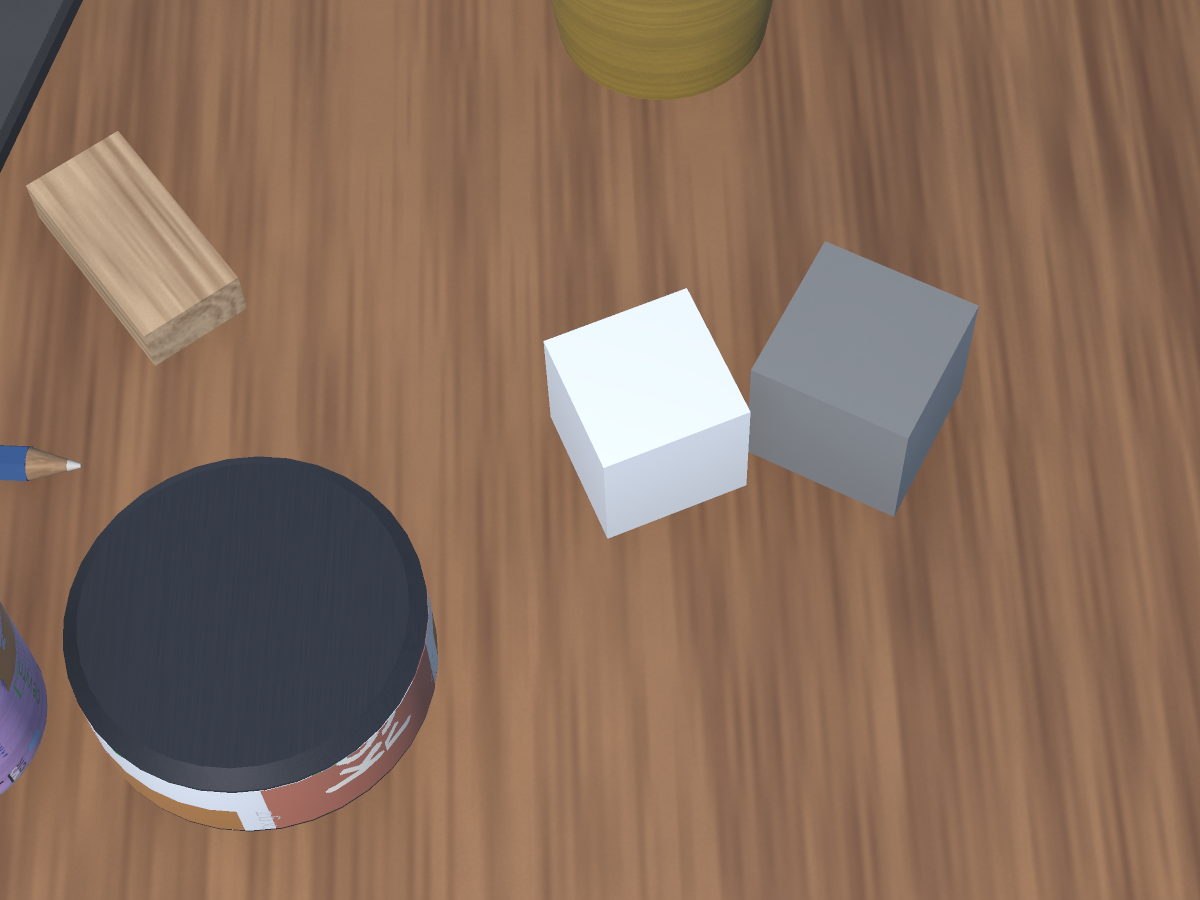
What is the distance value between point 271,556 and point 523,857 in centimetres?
9.2

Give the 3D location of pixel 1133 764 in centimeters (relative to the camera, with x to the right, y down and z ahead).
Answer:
(12.6, 7.4, 56.5)

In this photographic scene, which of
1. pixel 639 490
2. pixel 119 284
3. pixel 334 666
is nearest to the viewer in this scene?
pixel 334 666

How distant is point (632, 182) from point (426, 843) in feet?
0.632

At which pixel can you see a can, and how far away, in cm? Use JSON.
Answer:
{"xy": [252, 643], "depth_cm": 54.8}

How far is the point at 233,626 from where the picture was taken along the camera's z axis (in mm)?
550

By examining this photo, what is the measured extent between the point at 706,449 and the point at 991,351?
3.56 inches

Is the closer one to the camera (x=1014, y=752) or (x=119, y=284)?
(x=1014, y=752)

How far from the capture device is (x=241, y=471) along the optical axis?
56.9 centimetres

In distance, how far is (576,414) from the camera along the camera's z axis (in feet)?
1.879

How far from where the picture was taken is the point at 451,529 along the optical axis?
1.966ft

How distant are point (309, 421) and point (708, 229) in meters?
0.118

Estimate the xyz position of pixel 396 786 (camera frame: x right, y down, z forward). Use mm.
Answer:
(-48, 80, 568)

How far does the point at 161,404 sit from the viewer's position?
61.9 cm

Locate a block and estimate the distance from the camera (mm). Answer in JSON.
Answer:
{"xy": [859, 377], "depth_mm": 569}

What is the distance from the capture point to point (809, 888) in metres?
0.553

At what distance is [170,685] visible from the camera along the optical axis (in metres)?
0.543

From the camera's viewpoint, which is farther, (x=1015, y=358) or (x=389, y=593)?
(x=1015, y=358)

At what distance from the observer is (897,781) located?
565mm
